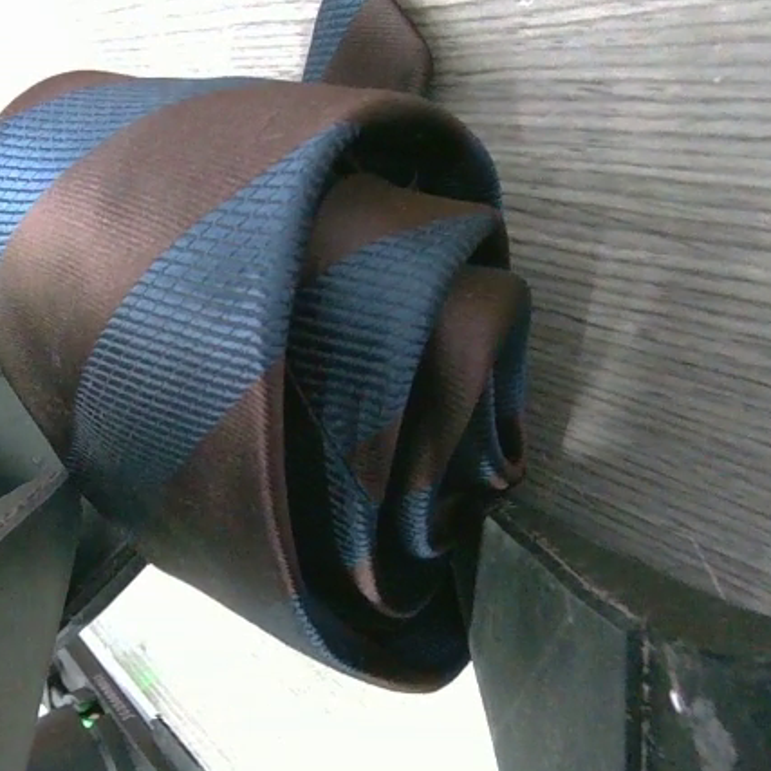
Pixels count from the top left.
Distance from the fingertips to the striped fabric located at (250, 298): 0.069 m.
